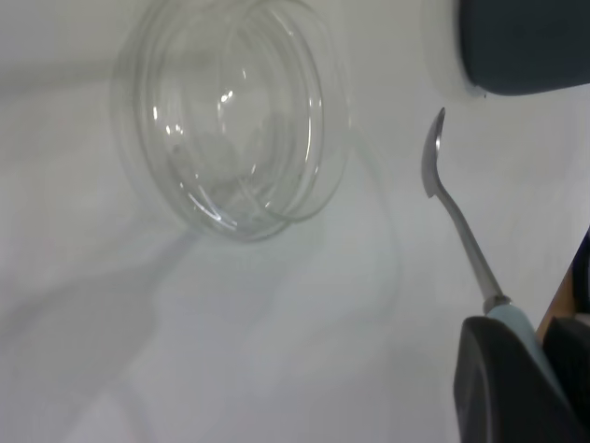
- what depth is pixel x=136, y=53 at
Answer in a sentence.
- It's roughly 17.9 cm from the lens.
- Is pixel x=417, y=287 farther from the camera than pixel x=291, y=156, or is it the other way around? Answer in a sentence.
- It would be pixel x=417, y=287.
- I need to know: is pixel x=96, y=357 nearer the camera than pixel x=550, y=78 is? (yes/no)
- Yes
- Estimate how far from the lens pixel x=124, y=35 is. Answer in a sentence.
- Its depth is about 17.5 cm.
- Would pixel x=273, y=73 be more than 50 cm from the camera in this shot? (yes/no)
- No
